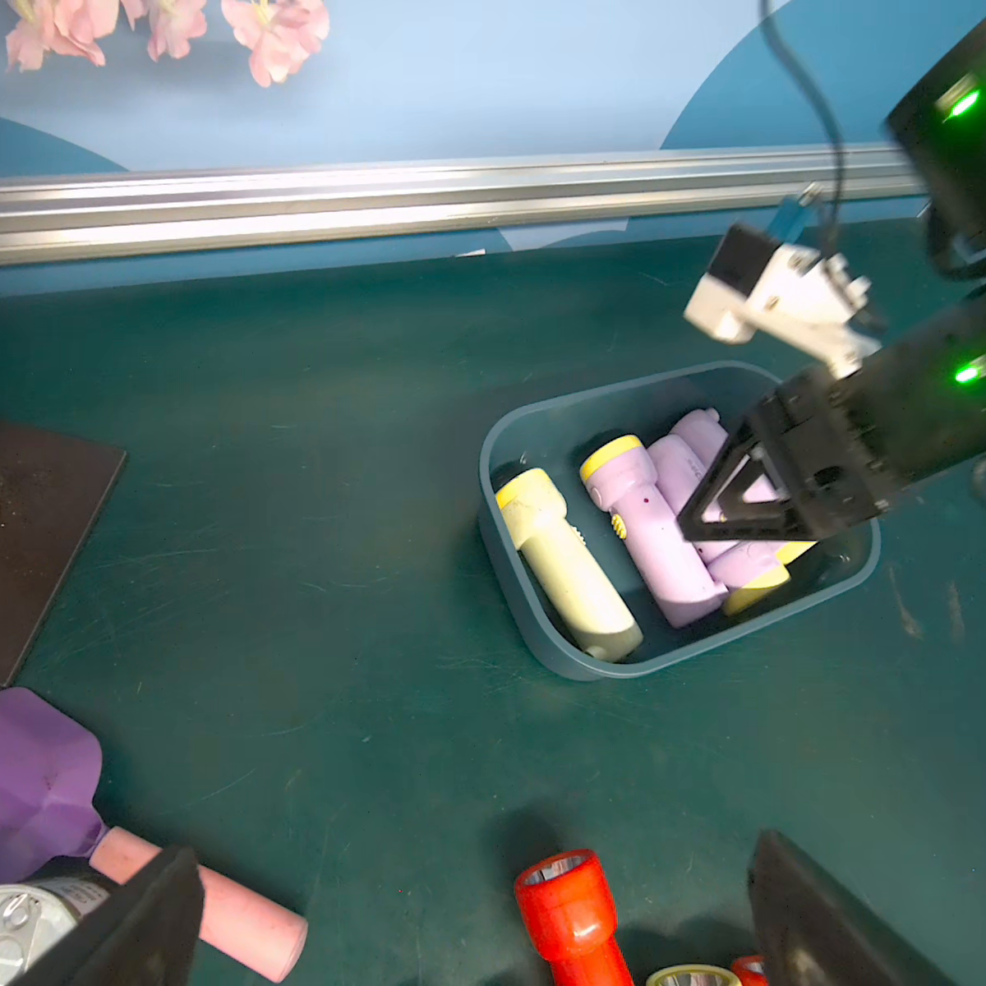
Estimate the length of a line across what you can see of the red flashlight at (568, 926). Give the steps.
Actual span ≈ 4.1 cm
Opposite edges: (530, 936), (615, 915)
Apparent span = √((615 - 530)² + (936 - 915)²) = 88 px
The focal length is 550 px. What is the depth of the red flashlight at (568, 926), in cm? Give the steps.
Distance from the camera = focal length · actual span / apparent span = 550 · 4.1 / 88 = 25.6 cm
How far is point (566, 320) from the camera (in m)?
0.458
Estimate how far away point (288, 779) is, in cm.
29.2
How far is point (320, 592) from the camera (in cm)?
33.4
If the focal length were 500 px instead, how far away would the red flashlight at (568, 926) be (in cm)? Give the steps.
Distance from the camera = focal length · actual span / apparent span = 500 · 4.1 / 88 = 23.3 cm
